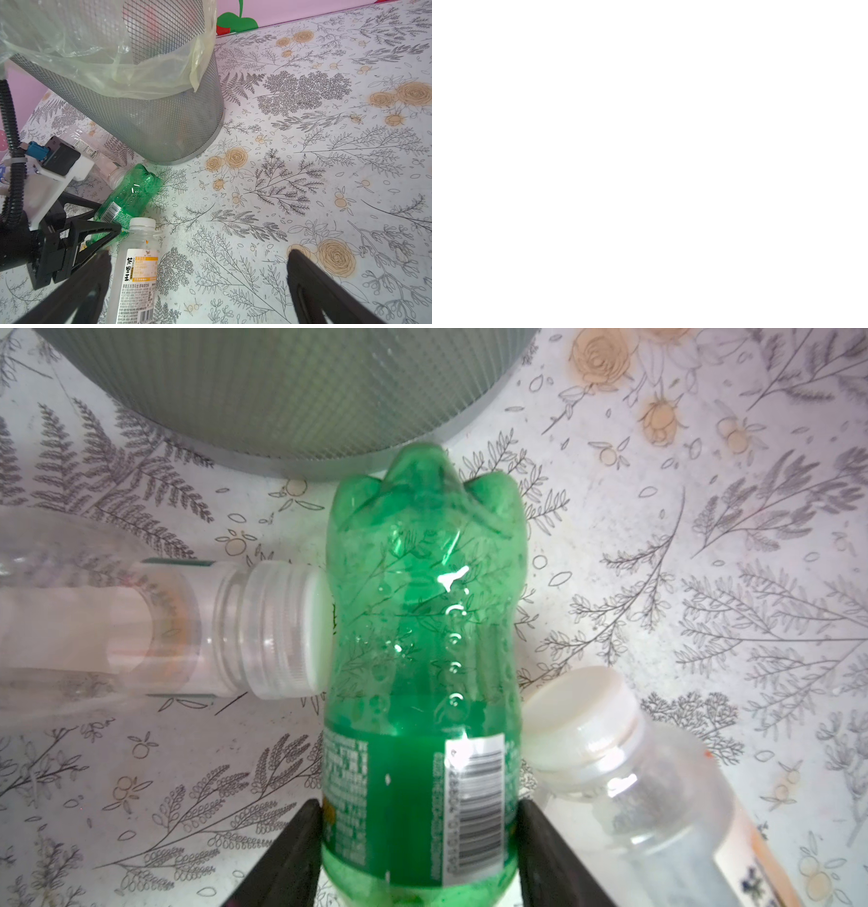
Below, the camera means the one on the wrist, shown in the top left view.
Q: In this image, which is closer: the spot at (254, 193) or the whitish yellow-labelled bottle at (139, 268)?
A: the whitish yellow-labelled bottle at (139, 268)
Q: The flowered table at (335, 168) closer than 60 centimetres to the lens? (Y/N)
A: Y
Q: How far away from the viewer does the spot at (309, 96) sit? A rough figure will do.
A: 35 centimetres
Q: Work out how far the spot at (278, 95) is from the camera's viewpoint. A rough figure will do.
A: 36 centimetres
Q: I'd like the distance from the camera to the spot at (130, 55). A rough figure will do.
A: 14 centimetres
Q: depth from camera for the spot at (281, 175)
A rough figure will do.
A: 30 centimetres
